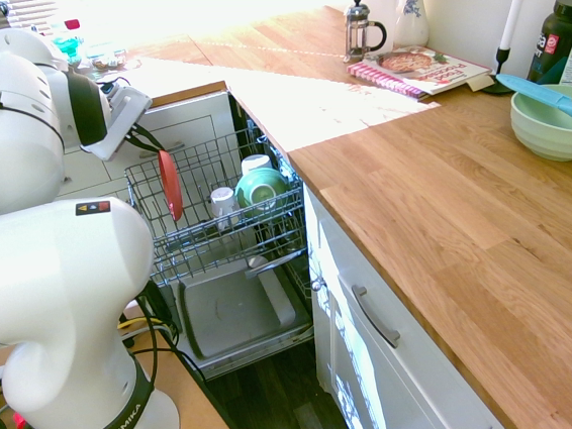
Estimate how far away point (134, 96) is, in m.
0.979
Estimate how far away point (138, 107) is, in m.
0.981
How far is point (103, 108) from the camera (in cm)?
96.5
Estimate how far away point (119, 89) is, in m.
0.968
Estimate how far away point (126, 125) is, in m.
0.980
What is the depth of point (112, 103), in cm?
96.9
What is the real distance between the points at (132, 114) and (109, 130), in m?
0.070
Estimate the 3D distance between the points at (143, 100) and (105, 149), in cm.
15.5
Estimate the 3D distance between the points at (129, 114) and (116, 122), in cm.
3.8
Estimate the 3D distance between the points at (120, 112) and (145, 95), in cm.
7.4
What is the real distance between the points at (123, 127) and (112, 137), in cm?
3.7
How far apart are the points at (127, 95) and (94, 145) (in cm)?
15.1
